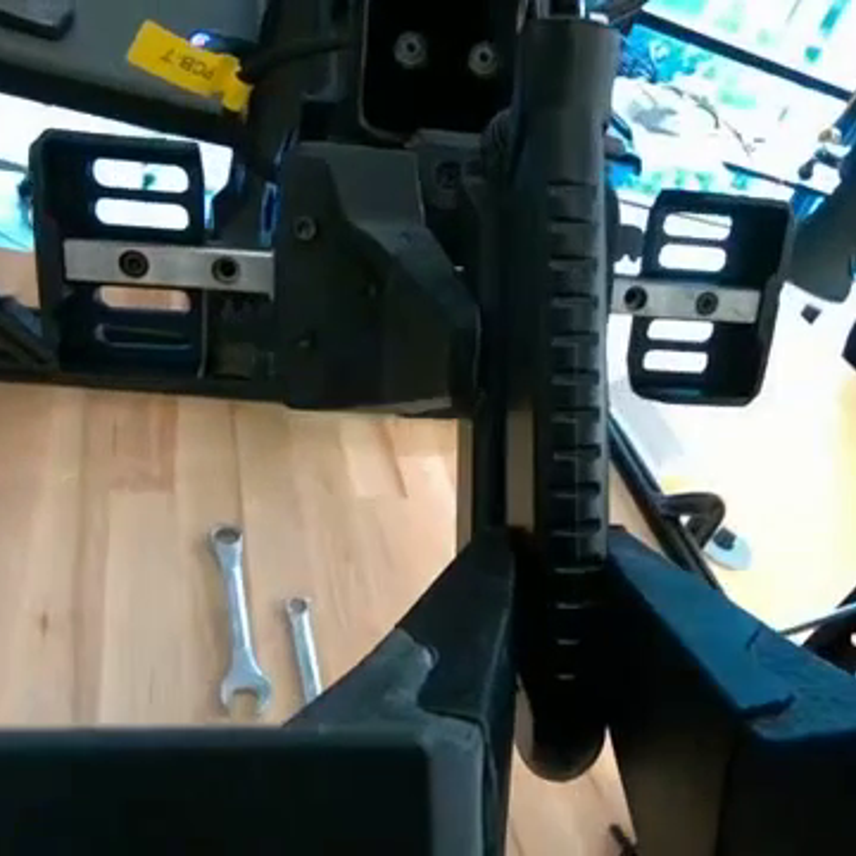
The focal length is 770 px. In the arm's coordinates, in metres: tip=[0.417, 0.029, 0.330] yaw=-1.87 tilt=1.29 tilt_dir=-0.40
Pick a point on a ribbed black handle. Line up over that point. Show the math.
Ribbed black handle: at (564, 512)
Going straight down, the gripper lands at: (559, 561)
Offset right in the image ≈ -0.006 m
Offset up in the image ≈ -0.006 m, ignoring height (the point only appears above the landing spot because of the viewpoint)
Image right, in the arm's axes = (cos(yaw), sin(yaw)) = (cos(-1.87), sin(-1.87)) = (-0.295, -0.956)
Image up, in the arm's axes = (-sin(yaw), cos(yaw)) = (0.956, -0.295)
Move = offset right × image right + offset up × image up = -0.006 × (-0.295, -0.956) + (-0.006) × (0.956, -0.295) = (-0.004, 0.008) m
New position = tip + move = (0.417, 0.029) + (-0.004, 0.008) = (0.413, 0.037) m
Length of the move = √((-0.004)² + 0.008²) = 0.009 m
Lined up to begin with (within 0.02 m)? 0.009 < 0.02, so yes
